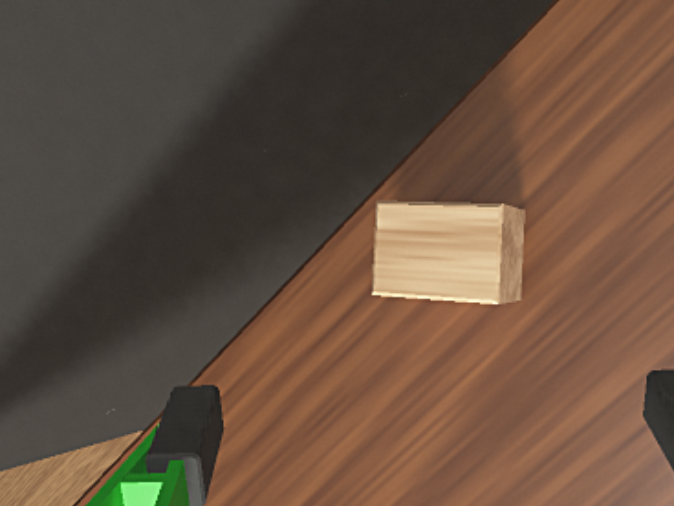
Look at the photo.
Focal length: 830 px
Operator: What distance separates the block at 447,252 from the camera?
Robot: 23.8 cm
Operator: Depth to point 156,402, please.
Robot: 63.7 cm
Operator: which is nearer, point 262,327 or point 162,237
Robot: Point 262,327
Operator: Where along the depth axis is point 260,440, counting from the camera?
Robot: 29.8 cm
